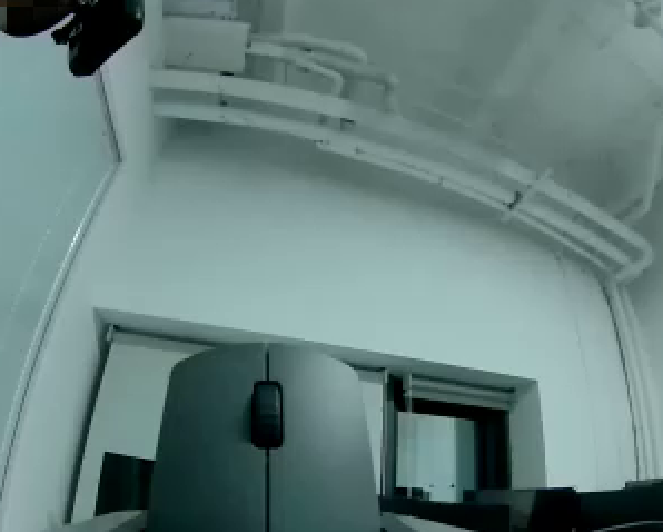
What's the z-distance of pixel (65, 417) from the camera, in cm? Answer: ~91.7 cm
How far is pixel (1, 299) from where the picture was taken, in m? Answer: ~0.629 m
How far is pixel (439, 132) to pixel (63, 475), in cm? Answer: ~228.1 cm
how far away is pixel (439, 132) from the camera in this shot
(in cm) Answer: ~170.4 cm
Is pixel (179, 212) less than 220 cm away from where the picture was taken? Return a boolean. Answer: True
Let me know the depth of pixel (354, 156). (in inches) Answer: ~70.6 in
